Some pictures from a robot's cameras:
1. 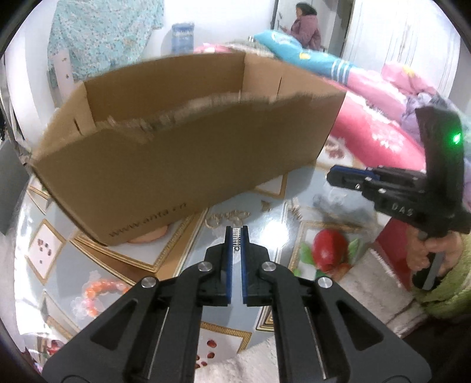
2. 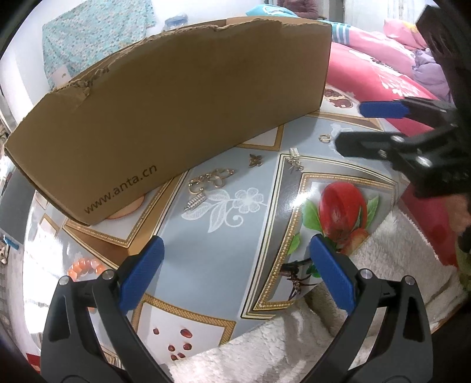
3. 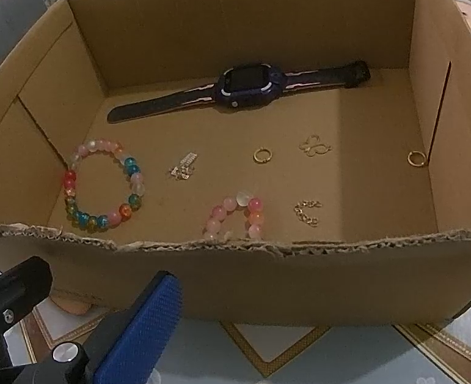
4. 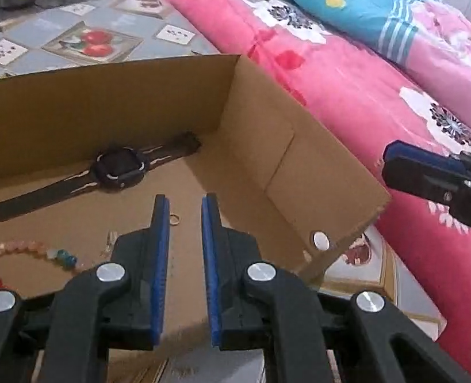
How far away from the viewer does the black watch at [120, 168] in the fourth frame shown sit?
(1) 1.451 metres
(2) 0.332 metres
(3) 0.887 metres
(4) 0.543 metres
(2)
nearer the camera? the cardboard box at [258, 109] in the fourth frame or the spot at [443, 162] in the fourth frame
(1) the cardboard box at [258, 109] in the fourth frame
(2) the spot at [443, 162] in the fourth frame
(2)
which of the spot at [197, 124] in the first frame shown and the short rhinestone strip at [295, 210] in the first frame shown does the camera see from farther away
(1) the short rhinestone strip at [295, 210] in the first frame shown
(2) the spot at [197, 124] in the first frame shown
(1)
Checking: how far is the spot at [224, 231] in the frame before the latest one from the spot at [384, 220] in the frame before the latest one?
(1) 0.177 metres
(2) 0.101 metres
(2)
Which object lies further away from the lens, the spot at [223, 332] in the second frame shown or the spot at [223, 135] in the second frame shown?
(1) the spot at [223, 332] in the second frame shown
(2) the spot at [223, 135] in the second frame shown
(2)
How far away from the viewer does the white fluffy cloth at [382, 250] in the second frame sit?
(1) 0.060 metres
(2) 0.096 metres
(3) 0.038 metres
(2)
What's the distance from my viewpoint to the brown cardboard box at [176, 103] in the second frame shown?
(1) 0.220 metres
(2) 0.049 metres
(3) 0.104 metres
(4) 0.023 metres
(3)
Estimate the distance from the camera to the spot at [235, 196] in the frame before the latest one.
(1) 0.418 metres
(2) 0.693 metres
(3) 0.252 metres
(3)
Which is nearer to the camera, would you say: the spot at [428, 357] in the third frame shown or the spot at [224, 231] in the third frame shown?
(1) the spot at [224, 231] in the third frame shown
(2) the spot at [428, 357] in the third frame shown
(2)
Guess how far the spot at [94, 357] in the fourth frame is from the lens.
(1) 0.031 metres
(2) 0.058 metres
(2)
